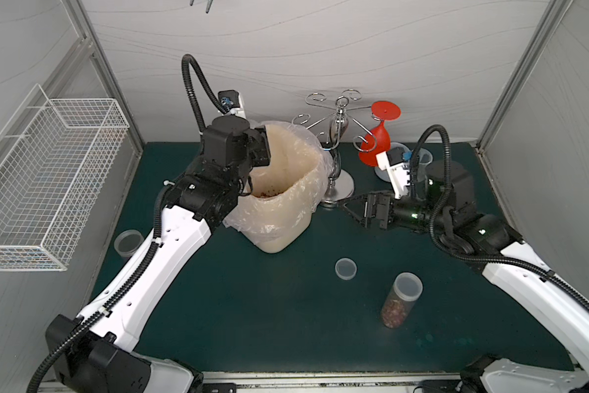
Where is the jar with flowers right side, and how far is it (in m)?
(407, 286), 0.741 m
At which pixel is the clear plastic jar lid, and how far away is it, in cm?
(345, 269), 94.7 cm
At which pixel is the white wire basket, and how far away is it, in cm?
(29, 201), 69.8 cm
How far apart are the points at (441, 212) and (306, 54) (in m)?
0.635
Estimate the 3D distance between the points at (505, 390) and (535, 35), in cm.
86.7
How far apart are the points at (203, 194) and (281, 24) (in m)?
0.601
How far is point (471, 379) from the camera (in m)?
0.674
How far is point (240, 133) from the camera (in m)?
0.533
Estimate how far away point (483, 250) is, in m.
0.513
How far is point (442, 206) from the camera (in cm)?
55.7
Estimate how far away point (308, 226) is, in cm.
101.4
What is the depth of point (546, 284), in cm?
47.0
